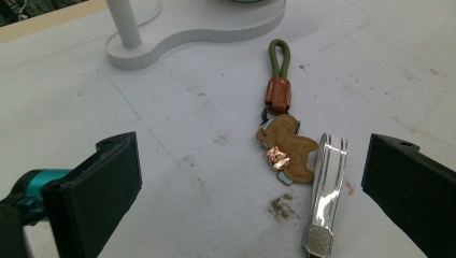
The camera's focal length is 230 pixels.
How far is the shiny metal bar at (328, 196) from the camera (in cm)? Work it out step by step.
Real span ≈ 1.7 cm
Edge pixels: (312, 194), (338, 198)
Span in the image = √((338 − 312)² + (198 − 194)²) = 26 px
Distance from the camera = focal length × real span ÷ span in the image = 230 × 1.7 ÷ 26 = 15.0 cm
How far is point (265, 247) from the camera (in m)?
0.153
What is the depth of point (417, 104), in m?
0.227
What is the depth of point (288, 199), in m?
0.172
